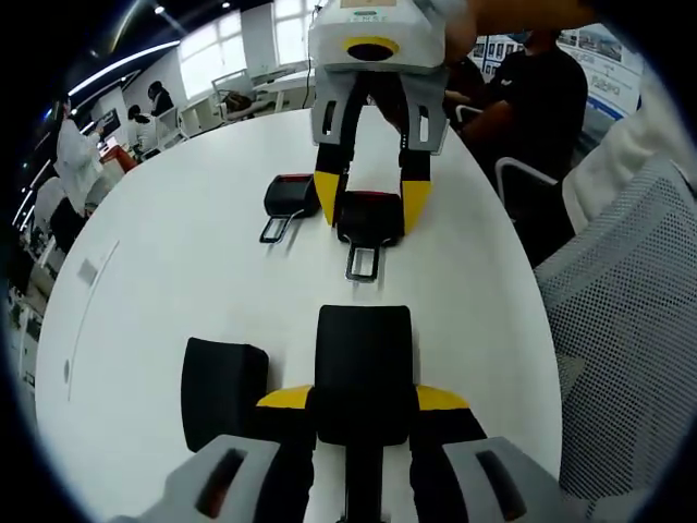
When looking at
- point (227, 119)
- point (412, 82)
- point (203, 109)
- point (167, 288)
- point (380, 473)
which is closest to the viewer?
point (380, 473)

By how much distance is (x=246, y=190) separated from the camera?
0.792 ft

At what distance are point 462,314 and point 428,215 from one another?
4.04 inches

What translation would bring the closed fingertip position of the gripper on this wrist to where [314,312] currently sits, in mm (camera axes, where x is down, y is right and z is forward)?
(-35, -34, 36)

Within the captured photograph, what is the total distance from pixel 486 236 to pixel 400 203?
0.296 feet

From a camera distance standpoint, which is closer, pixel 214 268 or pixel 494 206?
pixel 214 268

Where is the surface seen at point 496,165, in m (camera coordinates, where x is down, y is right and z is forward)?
(-0.331, 0.402, 0.535)

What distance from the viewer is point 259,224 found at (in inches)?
8.00

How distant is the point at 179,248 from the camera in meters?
0.191

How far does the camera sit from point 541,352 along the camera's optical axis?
0.127m

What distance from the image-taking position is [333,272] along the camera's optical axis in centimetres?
17.0

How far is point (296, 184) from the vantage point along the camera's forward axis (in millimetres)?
195

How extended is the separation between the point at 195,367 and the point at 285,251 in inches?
4.55

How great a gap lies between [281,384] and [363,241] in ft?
0.371

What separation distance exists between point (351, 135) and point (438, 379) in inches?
7.18

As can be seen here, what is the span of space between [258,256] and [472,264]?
17.7cm

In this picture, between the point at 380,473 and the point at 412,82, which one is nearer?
the point at 380,473

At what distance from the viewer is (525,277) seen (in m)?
0.165

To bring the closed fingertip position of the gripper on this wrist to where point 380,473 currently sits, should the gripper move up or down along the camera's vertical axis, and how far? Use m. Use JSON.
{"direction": "down", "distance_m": 0.046}

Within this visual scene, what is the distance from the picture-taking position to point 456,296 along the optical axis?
0.157m

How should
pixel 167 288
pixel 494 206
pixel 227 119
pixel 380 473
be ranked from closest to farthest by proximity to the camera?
1. pixel 380 473
2. pixel 167 288
3. pixel 494 206
4. pixel 227 119

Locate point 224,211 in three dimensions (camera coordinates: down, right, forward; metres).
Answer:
(-0.073, -0.150, 0.220)

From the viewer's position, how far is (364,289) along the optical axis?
0.162 metres

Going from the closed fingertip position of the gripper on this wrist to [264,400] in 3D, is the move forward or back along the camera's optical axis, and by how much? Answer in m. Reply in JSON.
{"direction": "back", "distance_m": 0.034}

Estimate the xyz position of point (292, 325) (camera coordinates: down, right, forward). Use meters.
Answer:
(0.032, -0.044, 0.146)

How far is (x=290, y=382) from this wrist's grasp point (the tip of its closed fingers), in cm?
4.6
